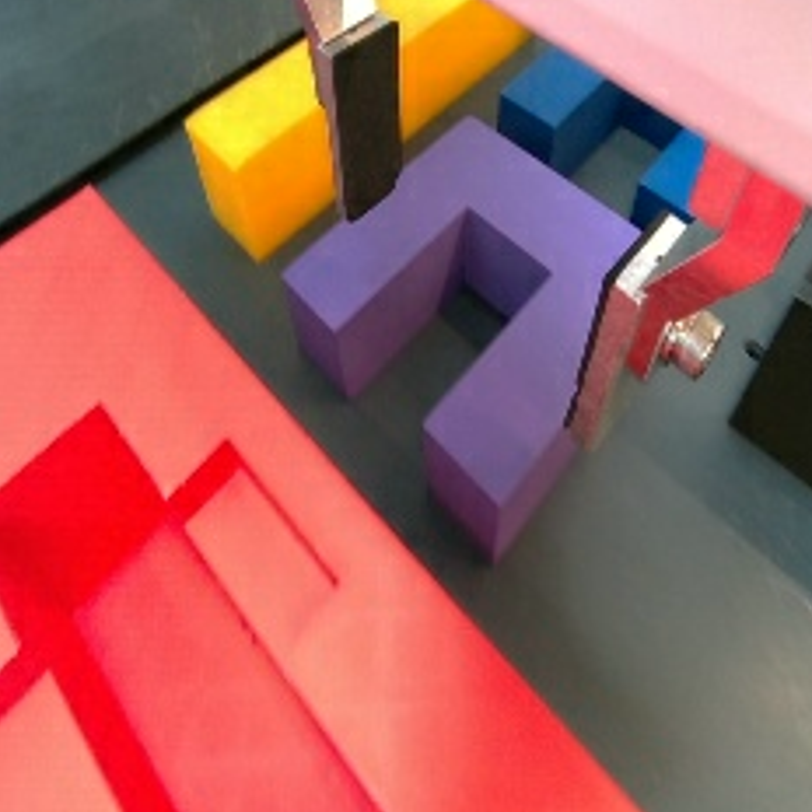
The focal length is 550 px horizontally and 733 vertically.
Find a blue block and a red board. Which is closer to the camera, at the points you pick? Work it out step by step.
Blue block: at (558, 110), depth ≈ 23.2 cm
Red board: at (365, 663), depth ≈ 10.8 cm
Depths: 10.8 < 23.2
Closer: red board
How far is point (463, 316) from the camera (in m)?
0.221
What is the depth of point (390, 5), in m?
0.261
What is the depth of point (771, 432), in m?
0.184
